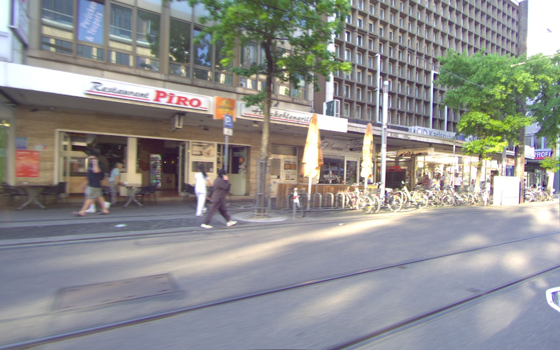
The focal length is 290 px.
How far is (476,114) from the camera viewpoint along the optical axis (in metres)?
14.9

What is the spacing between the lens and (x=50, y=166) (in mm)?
9884

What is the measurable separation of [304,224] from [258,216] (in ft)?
5.35

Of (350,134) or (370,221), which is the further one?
(350,134)

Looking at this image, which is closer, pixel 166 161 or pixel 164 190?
pixel 164 190

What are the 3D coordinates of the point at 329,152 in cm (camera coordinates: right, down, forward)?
(268, -134, 1627)

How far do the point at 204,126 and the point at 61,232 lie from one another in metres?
7.19

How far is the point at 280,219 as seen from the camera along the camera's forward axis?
890cm

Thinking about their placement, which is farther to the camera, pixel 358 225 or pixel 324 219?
pixel 324 219

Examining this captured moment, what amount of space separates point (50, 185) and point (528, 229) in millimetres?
15724

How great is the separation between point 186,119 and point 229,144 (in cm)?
310

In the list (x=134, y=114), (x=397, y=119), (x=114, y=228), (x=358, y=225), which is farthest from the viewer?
(x=397, y=119)

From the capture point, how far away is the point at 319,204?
468 inches

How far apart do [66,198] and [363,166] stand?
11.4 metres

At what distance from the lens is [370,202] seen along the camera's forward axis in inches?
431

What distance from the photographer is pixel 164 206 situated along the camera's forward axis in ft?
34.2

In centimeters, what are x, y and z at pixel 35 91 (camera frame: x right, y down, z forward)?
(-661, -222, 771)

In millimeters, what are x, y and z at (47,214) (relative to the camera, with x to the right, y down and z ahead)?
(-6547, 1005, 8005)

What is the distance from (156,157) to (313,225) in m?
11.7

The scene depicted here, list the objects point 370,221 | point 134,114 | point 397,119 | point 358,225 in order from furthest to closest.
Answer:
1. point 397,119
2. point 134,114
3. point 370,221
4. point 358,225

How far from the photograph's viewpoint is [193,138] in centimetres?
1236

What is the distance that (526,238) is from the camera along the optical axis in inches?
298

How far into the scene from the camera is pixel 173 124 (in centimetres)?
1037
